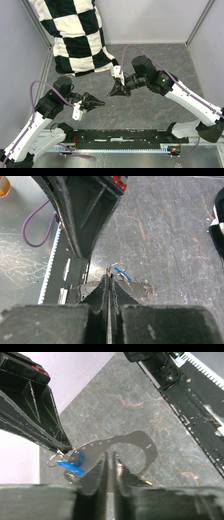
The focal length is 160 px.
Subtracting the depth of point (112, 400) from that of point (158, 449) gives -19.7 cm.
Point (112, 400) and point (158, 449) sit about 29.2 cm from each other.
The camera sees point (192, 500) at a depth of 3.2 cm.
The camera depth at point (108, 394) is 66.2 cm.
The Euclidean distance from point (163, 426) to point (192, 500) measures 44.0 cm.
